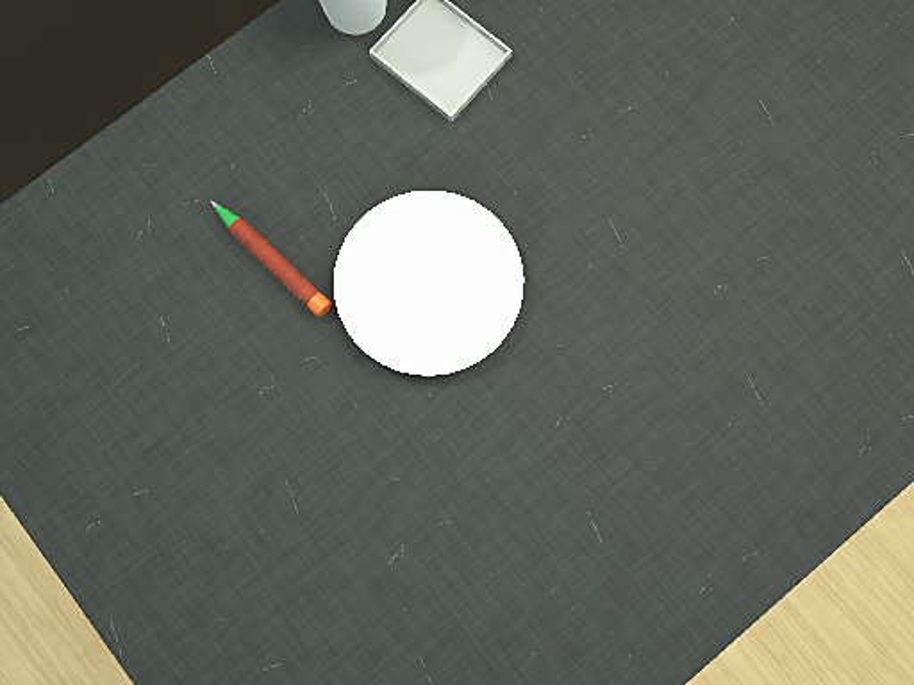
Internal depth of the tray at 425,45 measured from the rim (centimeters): 0.9
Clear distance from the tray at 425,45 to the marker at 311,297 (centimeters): 19.8
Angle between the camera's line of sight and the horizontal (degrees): 81
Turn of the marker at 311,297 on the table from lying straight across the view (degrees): 44
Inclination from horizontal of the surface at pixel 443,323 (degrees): 1
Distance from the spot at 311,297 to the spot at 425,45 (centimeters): 26.9
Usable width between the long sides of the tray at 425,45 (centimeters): 8.3
